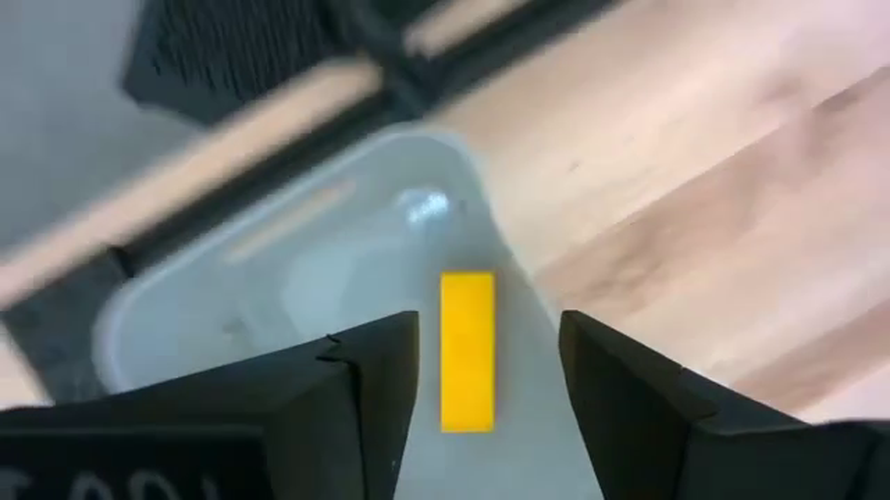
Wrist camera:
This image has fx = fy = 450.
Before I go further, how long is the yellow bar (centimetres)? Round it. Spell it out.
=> seven centimetres
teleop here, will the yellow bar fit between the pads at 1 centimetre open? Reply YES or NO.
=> NO
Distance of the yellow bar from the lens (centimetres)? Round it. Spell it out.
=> twenty-one centimetres
